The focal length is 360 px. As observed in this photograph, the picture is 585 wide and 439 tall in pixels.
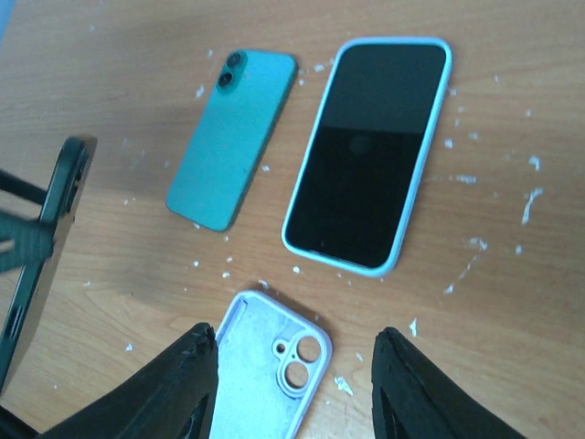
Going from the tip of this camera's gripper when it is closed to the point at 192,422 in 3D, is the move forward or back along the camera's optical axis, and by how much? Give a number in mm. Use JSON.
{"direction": "back", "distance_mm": 17}

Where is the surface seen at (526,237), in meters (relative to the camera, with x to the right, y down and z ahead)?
(0.123, 0.010, 0.186)

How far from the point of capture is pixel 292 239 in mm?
231

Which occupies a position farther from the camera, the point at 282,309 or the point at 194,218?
the point at 194,218

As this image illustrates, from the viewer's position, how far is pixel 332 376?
0.699 feet

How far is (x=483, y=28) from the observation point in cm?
21.9

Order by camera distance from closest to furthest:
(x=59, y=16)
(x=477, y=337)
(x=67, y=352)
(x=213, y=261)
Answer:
(x=477, y=337) → (x=213, y=261) → (x=67, y=352) → (x=59, y=16)

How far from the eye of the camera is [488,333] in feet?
0.602

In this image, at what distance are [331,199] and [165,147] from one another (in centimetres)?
17.5

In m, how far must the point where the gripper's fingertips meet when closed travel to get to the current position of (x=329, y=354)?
0.127

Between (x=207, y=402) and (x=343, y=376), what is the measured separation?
14.4 centimetres

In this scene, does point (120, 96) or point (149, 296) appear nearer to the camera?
point (149, 296)

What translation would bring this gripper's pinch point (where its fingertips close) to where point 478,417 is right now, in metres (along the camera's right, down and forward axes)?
(0.027, -0.002, -0.042)

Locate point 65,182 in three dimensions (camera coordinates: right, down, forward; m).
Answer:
(-0.109, -0.017, 0.170)

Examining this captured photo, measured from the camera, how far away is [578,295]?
171mm

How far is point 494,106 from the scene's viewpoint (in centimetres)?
20.7

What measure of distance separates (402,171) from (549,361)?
0.120 m

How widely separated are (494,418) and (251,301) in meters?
0.202

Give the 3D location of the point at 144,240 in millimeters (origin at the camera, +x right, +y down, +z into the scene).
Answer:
(-126, 20, 306)

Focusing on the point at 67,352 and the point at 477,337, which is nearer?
the point at 477,337

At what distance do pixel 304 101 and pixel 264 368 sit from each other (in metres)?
0.189

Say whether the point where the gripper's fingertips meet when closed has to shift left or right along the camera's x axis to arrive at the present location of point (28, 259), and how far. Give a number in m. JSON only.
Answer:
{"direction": "left", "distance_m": 0.123}

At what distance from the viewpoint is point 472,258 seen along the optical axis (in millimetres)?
194

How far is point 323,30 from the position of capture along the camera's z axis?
0.894ft

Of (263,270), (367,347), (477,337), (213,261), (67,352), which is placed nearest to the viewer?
(477,337)

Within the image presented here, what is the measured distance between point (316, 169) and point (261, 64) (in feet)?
0.358

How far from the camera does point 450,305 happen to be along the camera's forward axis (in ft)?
0.637
